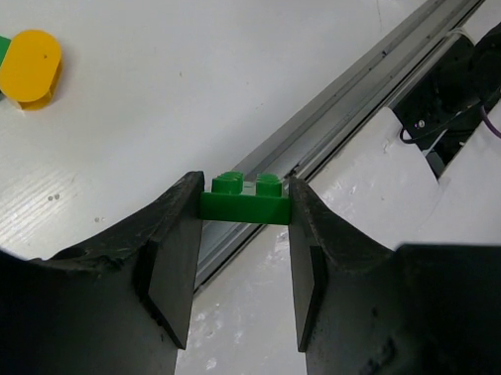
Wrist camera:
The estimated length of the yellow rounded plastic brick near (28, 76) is seven centimetres.
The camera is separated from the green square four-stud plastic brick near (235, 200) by fourteen centimetres.
